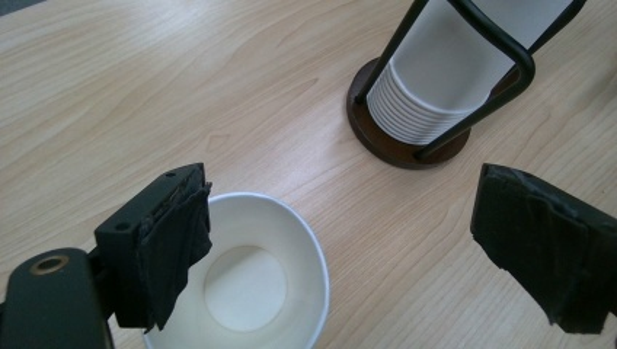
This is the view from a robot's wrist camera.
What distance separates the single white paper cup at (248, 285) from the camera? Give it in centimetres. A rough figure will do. 21 centimetres
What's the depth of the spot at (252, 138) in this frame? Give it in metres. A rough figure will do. 0.25 metres
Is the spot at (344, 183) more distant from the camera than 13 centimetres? yes
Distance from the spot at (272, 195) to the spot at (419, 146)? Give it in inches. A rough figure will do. 5 inches
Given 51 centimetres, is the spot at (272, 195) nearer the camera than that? yes
